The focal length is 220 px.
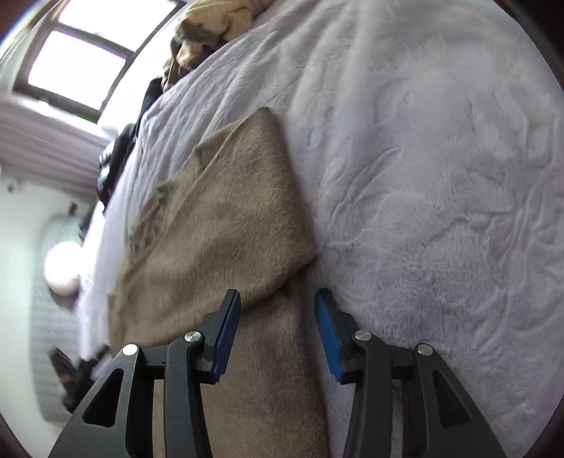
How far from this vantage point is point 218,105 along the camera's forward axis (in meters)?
0.230

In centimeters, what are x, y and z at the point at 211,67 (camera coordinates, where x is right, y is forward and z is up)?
(-10.6, 25.5, 28.2)

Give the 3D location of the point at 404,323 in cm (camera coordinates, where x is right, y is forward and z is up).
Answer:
(5.1, 7.2, -3.3)

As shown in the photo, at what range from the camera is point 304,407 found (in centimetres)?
8.4

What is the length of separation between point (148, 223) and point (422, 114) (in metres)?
0.336

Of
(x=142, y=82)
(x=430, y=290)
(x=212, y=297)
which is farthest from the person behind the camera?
(x=142, y=82)

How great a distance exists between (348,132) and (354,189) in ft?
0.126

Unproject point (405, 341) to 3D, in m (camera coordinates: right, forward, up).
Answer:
(0.052, 0.069, -0.040)

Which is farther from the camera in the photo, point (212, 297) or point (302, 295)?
point (212, 297)

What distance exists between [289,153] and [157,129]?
44.2cm

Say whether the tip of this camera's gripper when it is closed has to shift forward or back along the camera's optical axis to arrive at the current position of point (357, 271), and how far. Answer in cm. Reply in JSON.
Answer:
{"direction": "back", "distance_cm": 3.4}

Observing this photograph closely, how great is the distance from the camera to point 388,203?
0.295 feet

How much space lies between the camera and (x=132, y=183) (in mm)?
467

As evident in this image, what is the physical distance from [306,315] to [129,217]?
45.1 centimetres

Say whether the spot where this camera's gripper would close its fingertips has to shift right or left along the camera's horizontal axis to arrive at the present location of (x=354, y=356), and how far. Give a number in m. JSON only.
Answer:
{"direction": "right", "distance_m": 0.027}

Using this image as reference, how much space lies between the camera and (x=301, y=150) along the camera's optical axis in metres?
0.137

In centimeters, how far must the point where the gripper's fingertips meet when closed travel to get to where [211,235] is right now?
7.2

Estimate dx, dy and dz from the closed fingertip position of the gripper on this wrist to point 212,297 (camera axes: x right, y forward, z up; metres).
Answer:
(-0.047, 0.016, -0.003)

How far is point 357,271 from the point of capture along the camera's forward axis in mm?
95

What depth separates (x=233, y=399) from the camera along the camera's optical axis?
113mm

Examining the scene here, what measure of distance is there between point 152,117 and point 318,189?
69.6 cm

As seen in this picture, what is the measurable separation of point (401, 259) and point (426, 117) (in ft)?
0.246

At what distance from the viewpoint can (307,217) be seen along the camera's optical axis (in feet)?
0.408

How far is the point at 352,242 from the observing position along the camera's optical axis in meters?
0.101

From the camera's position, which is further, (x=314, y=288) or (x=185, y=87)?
(x=185, y=87)

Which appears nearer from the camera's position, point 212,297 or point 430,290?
point 430,290

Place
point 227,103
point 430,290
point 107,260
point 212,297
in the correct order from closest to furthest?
point 430,290 → point 212,297 → point 227,103 → point 107,260
